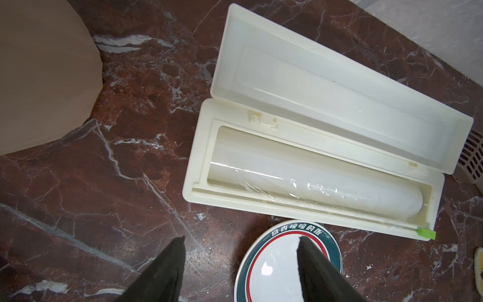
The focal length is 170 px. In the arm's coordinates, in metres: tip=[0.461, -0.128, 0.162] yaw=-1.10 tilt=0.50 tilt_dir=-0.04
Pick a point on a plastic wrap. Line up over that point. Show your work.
Plastic wrap: pixel (300, 188)
Where the gripper would land: (222, 204)
Offset right in the image ≈ 0.086 m
Offset up in the image ≈ 0.008 m
Image right, in the arm's axes = (cos(yaw), sin(yaw)) = (cos(-1.10), sin(-1.10)) = (0.454, -0.891)
Image up, in the arm's axes = (-sin(yaw), cos(yaw)) = (0.891, 0.454)
Move = offset right · image right + offset up · image up = 0.086 · (0.454, -0.891) + 0.008 · (0.891, 0.454) = (0.046, -0.073) m
New position = tip + move = (0.461, -0.128) + (0.046, -0.073) = (0.507, -0.201) m
Length of the move = √(0.046² + (-0.073)²) = 0.086 m
Already lined up (within 0.02 m)? 0.086 ≥ 0.02, so no
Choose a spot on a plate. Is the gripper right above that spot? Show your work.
Plate: pixel (272, 277)
Where the gripper would land: (222, 204)
Offset right in the image ≈ 0.088 m
Offset up in the image ≈ -0.142 m
Image right, in the arm's axes = (cos(yaw), sin(yaw)) = (cos(-1.10), sin(-1.10)) = (0.454, -0.891)
Image up, in the arm's axes = (-sin(yaw), cos(yaw)) = (0.891, 0.454)
Move = offset right · image right + offset up · image up = 0.088 · (0.454, -0.891) + (-0.142) · (0.891, 0.454) = (-0.087, -0.143) m
New position = tip + move = (0.461, -0.128) + (-0.087, -0.143) = (0.374, -0.271) m
Length of the move = √((-0.087)² + (-0.143)²) = 0.167 m
Lined up (within 0.02 m)? 0.167 ≥ 0.02, so no
